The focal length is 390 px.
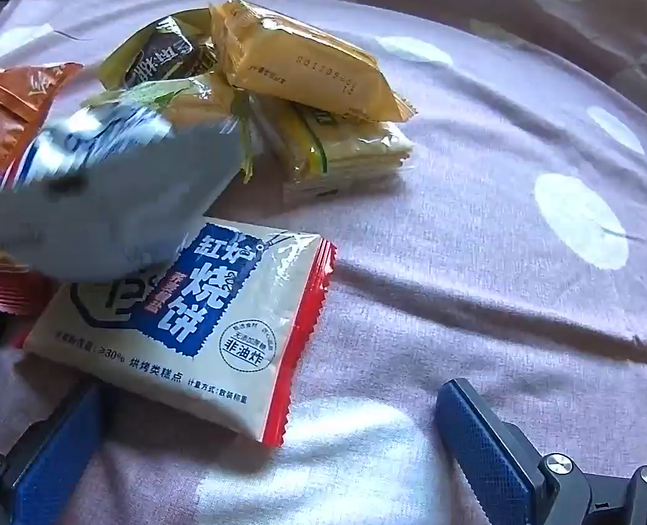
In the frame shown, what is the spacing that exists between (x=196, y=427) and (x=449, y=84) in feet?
0.861

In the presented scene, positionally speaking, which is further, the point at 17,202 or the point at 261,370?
the point at 261,370

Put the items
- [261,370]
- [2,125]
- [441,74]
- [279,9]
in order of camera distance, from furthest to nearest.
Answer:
1. [279,9]
2. [441,74]
3. [2,125]
4. [261,370]

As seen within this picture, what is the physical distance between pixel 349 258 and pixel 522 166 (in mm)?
132

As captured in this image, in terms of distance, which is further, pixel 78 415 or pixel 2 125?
pixel 2 125

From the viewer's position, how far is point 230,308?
0.351ft

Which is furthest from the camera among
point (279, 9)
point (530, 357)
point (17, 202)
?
point (279, 9)

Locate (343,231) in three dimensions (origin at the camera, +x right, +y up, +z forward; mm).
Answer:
(8, 12, 148)

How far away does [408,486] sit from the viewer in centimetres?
9.1

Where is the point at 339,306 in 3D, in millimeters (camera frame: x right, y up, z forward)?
(5, -15, 126)

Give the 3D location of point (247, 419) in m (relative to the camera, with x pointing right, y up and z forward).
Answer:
(-0.018, -0.039, 0.089)

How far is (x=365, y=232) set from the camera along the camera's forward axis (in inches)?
5.89

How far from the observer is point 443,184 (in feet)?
0.576

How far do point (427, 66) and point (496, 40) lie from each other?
0.578 feet

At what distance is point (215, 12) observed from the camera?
6.06 inches

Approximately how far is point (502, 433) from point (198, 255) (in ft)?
0.332

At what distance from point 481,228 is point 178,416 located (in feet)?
0.457

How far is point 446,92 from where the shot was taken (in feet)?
0.782

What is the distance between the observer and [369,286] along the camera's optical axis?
13.3 centimetres

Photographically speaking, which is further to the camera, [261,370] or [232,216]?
[232,216]

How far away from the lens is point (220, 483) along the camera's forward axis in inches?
3.33

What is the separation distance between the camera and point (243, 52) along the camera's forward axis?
0.401ft

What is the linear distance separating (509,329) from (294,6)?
369 millimetres
